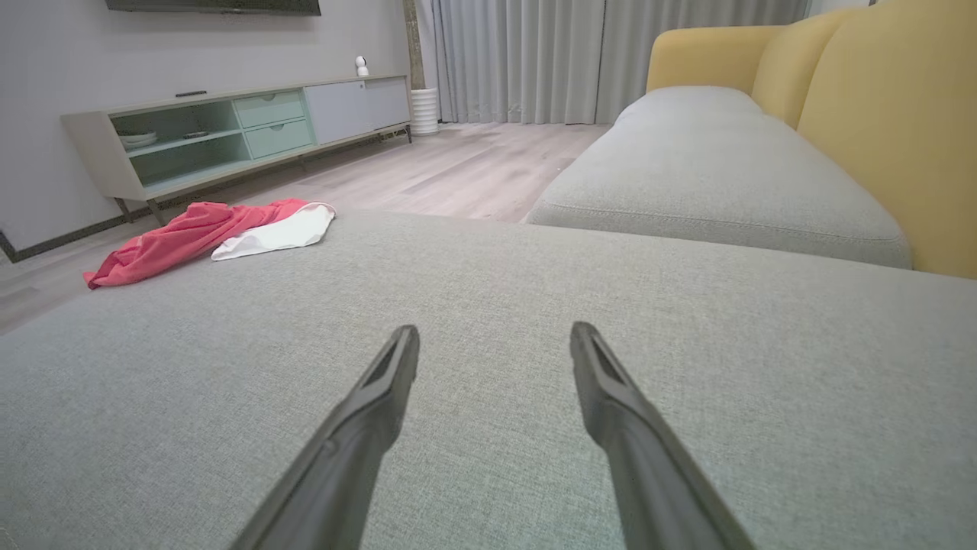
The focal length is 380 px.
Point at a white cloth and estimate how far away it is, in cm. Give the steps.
Pixel: (296, 231)
Opposite edges: (230, 258), (335, 213)
Apparent span = √((335 − 230)² + (258 − 213)²) = 114 px
Physical span ≈ 14.1 cm
Distance = focal length × physical span ÷ apparent span = 380 × 14.1 ÷ 114 = 47.0 cm
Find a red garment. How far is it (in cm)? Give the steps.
Pixel: (211, 222)
Opposite edges: (183, 213), (201, 253)
Apparent span = √((201 − 183)² + (253 − 213)²) = 44 px
Physical span ≈ 5.2 cm
Distance = focal length × physical span ÷ apparent span = 380 × 5.2 ÷ 44 = 44.9 cm
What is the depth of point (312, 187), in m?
2.15
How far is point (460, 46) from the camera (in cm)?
366.9
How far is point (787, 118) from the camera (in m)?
1.32
